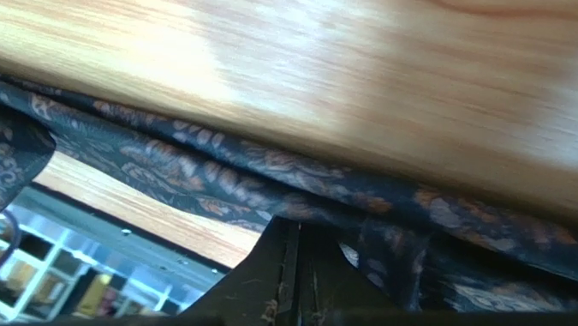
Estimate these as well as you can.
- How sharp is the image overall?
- Rather soft and blurry
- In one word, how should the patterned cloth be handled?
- Gently
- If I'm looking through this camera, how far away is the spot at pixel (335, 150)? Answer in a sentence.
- I'd estimate 10.6 centimeters.
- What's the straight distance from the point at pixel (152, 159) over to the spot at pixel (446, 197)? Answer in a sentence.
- My estimate is 7.5 centimeters.
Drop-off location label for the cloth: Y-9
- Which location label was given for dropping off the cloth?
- Y-9
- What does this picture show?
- A close view of dark floral-patterned fabric lying across a light wooden surface, with a dark gripper at the bottom edge and a blurry background in the lower left.
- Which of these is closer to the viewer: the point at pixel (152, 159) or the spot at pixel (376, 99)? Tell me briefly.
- Closer: the spot at pixel (376, 99)
